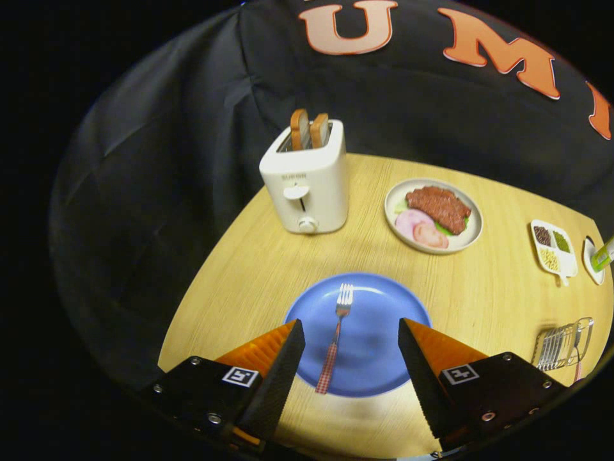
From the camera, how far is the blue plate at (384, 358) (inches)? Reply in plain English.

Looks like 8.4in.

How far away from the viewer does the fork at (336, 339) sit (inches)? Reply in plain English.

I'd estimate 9.6in.

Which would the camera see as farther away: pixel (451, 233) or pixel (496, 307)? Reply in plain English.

Pixel (451, 233) is farther.

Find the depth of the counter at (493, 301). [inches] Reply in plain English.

Close to 8.5in.

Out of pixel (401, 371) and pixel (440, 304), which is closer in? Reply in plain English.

That would be pixel (401, 371).

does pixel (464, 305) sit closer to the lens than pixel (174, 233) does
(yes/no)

yes

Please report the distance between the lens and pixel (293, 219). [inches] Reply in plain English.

Roughly 14.4in.

